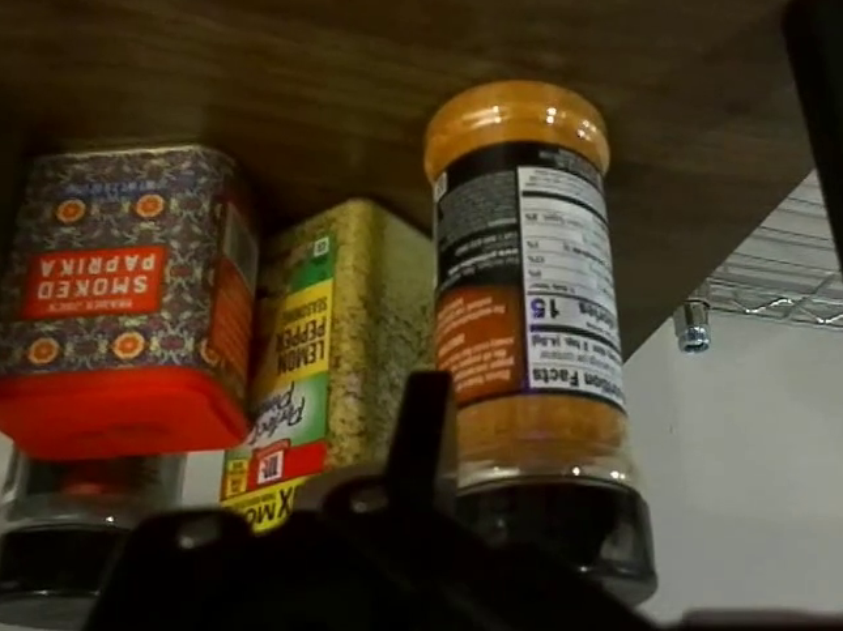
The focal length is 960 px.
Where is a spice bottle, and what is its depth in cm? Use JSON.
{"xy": [515, 137], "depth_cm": 25.7}
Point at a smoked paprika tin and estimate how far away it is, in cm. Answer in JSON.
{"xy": [114, 362], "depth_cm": 25.1}
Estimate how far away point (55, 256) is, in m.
0.266
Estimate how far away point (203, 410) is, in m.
0.263
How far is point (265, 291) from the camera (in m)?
0.311
